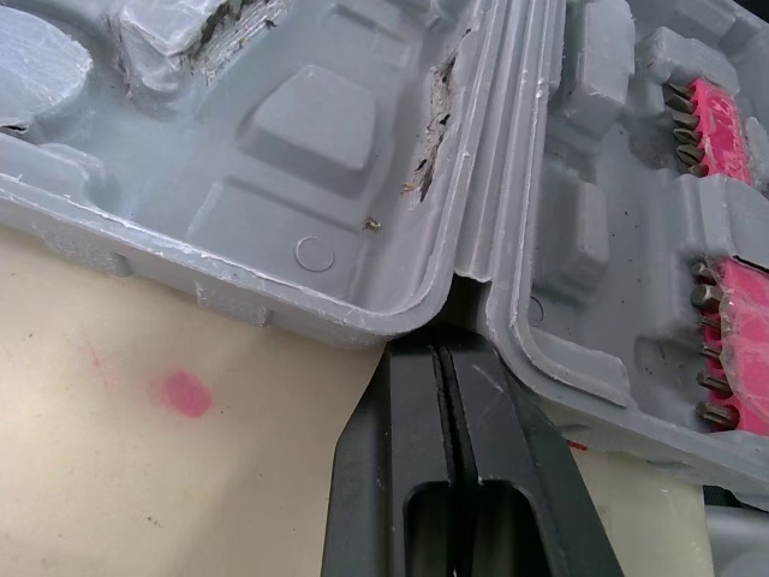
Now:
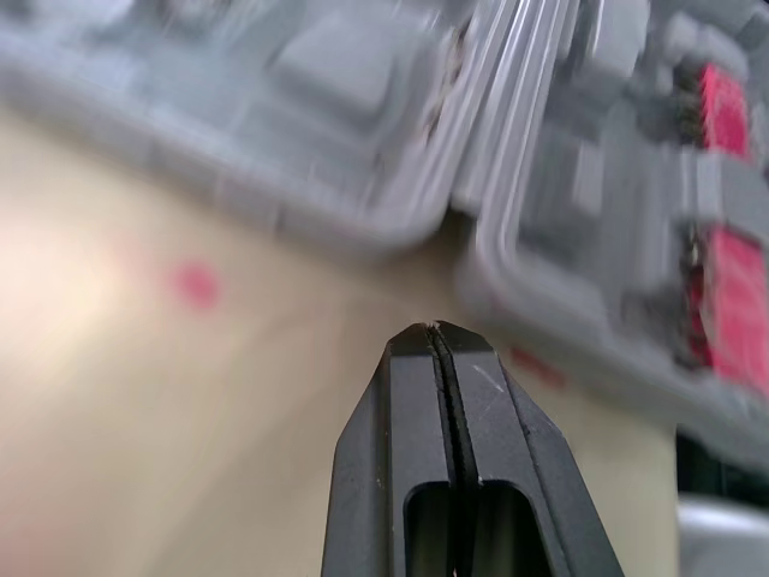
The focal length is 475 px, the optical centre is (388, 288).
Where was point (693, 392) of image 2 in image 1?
[724, 454]
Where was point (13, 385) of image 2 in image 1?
out of view
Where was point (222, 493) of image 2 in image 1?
out of view
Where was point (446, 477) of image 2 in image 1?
on the gripper
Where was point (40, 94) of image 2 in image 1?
out of view
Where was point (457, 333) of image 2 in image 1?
on the gripper
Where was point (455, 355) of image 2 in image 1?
on the gripper
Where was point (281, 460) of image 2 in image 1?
out of view
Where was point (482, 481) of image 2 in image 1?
on the gripper
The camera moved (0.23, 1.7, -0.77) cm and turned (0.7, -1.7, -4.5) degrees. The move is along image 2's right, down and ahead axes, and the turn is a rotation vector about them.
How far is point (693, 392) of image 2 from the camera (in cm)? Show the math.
In image 1: (724, 454)
Lens distortion: small
With the camera's turn undone = (724, 454) rotated by (-0.7, 1.7, 4.5) degrees = (732, 491)
Shift in y = 491 - 392 = 99 px
Pixels from centre = 491 - 288 = 203 px
Depth = (focal length * move down - pixels from centre * move ahead) / shift = (475 * 1.7 - 203 * (-0.77)) / 99 = (807.5 - (-156.31)) / 99 = 963.81 / 99 = 9.7 cm
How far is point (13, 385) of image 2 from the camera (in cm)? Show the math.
In image 1: out of view, so can't triangulate
Depth by eye: about 7.3 cm
